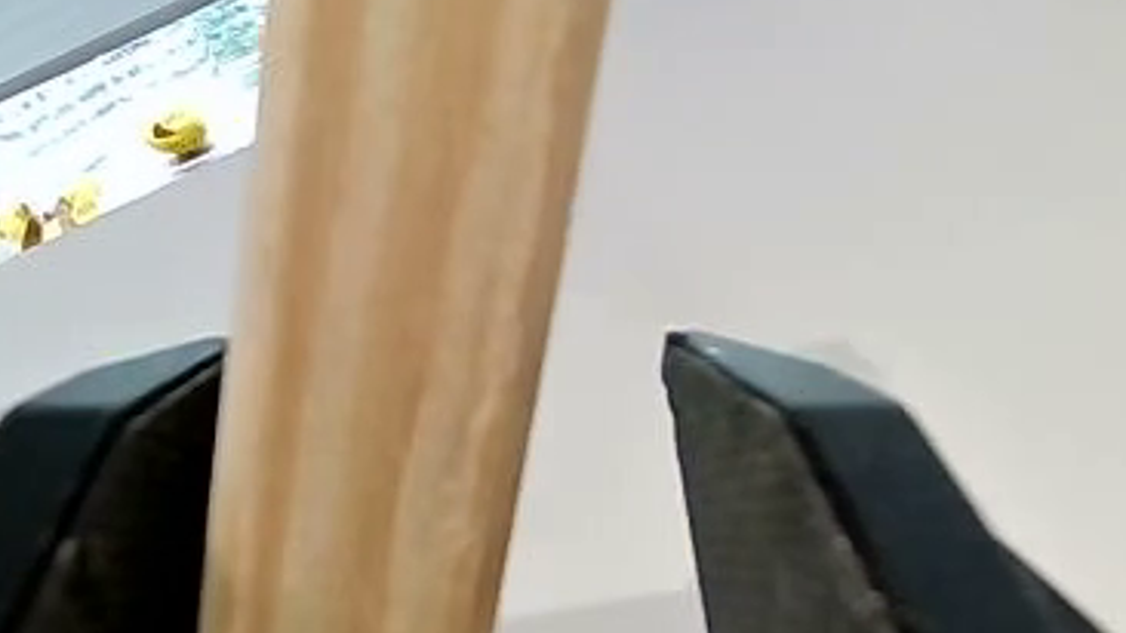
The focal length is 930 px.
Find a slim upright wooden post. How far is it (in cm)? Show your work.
Position in the image: (429, 124)
Opposite edges: (252, 227), (562, 257)
Size in the image = √((562 − 252)² + (257 − 227)²) = 311 px
Actual size ≈ 2.2 cm
Depth = focal length × actual size / size in the image = 930 × 2.2 / 311 = 6.6 cm
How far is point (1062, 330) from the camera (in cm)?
30.9
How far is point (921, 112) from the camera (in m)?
0.416
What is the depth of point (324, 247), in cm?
6.5
